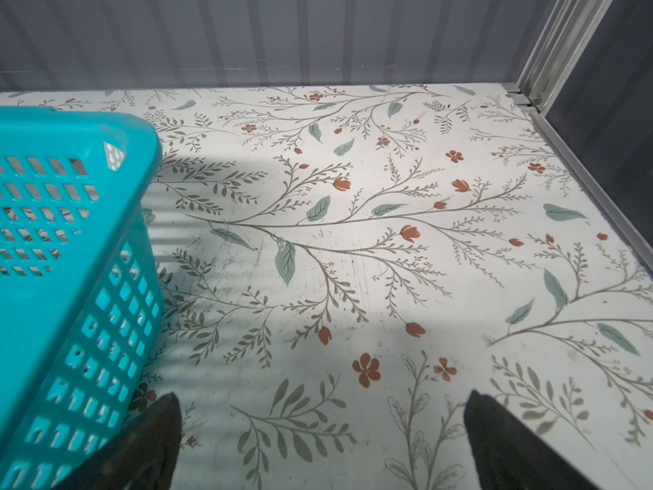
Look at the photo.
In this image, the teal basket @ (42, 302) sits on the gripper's left.
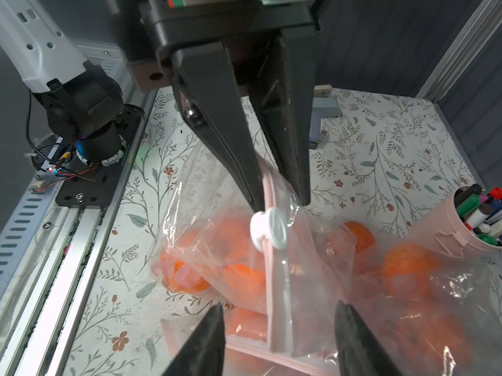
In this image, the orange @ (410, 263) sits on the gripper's right.
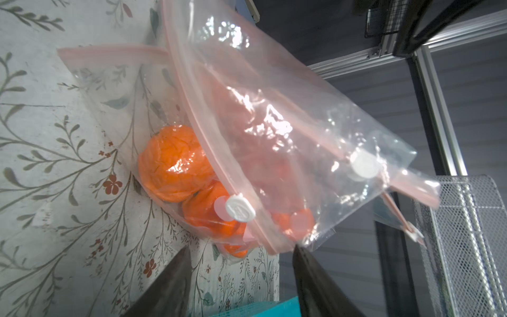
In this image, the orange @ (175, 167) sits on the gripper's left.
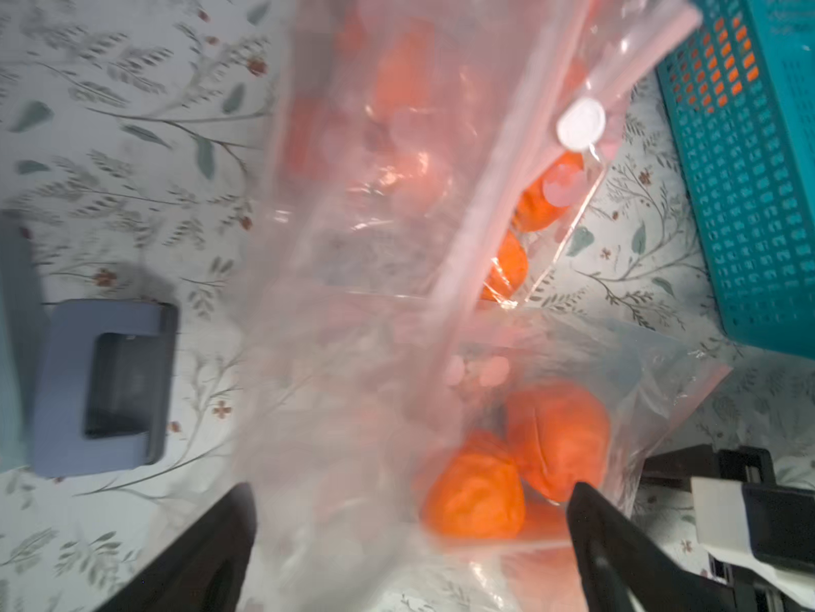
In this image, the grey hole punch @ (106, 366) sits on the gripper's left.
